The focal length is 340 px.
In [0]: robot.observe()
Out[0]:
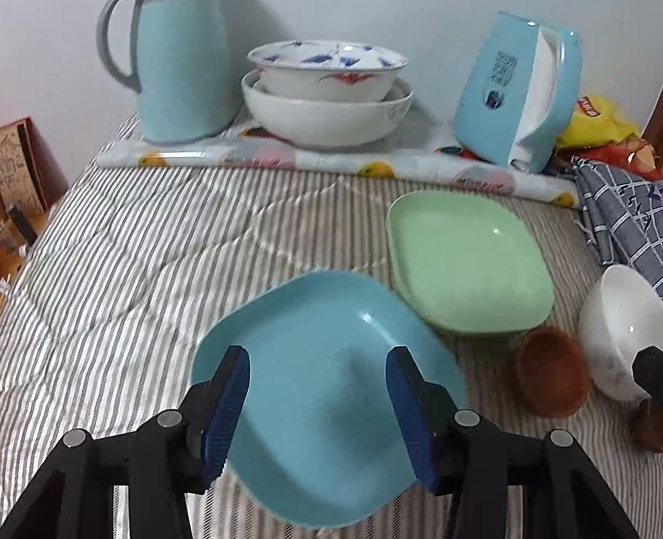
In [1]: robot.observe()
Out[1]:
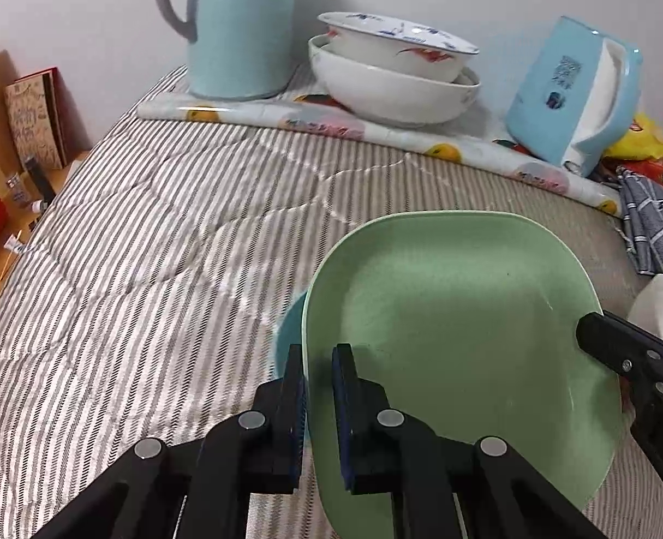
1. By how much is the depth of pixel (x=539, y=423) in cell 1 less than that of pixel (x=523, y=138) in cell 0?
19.0 cm
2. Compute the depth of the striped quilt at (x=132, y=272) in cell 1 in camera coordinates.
20.4 cm
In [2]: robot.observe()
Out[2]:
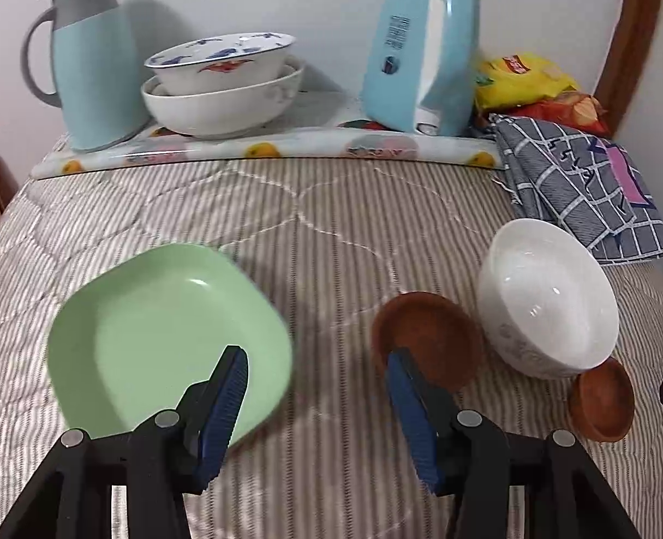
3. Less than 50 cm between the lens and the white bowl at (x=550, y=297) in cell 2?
yep
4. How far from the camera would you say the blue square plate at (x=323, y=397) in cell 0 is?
19.7 cm
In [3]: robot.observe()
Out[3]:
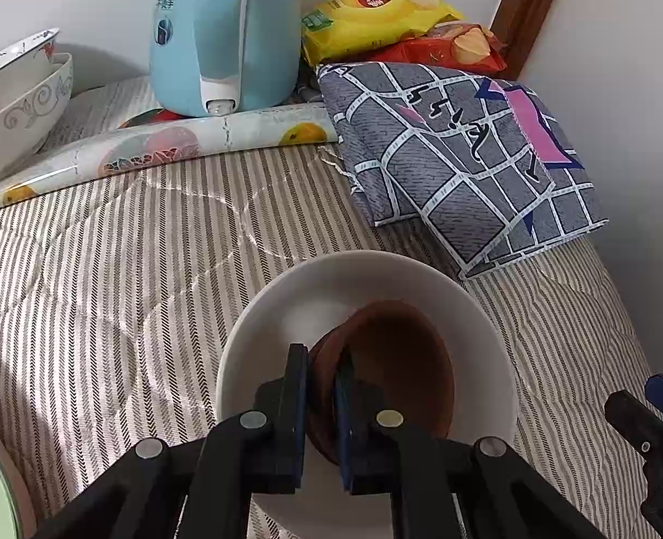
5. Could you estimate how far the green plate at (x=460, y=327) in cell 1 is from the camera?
14.8 cm
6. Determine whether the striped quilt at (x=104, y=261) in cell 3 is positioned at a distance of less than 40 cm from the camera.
yep
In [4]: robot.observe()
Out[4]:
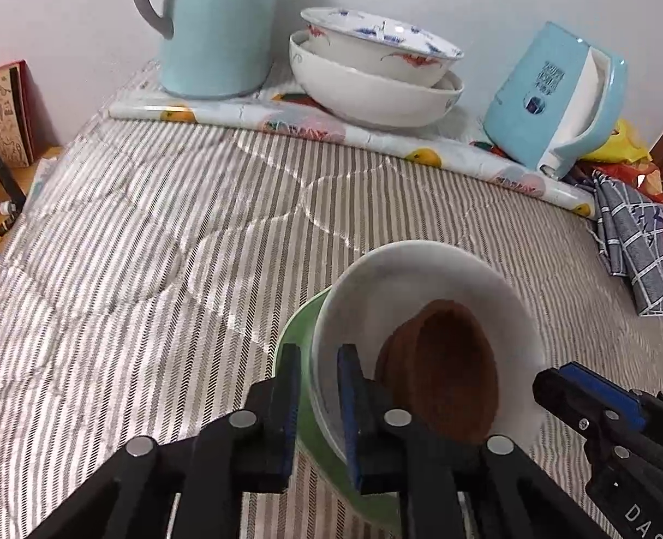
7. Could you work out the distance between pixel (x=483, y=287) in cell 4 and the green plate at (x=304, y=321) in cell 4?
9.2 cm
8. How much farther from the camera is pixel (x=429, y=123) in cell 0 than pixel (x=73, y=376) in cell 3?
30.5 cm
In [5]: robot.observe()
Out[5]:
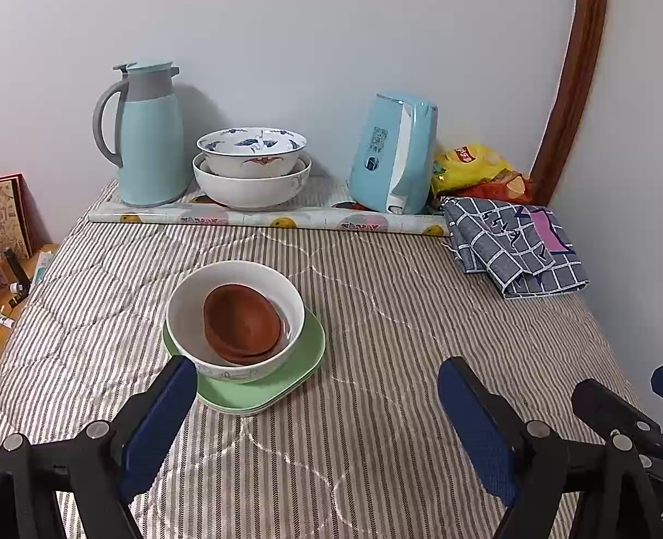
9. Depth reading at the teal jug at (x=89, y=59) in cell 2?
25.8 cm
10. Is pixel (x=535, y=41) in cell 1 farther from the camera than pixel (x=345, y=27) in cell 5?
nope
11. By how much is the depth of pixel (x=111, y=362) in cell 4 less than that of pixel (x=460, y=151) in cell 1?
13.9 cm
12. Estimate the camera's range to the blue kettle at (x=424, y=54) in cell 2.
29.5 cm
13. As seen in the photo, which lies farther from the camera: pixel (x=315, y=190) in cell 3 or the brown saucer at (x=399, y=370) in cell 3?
pixel (x=315, y=190) in cell 3
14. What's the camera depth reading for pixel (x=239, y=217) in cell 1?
24.5 cm
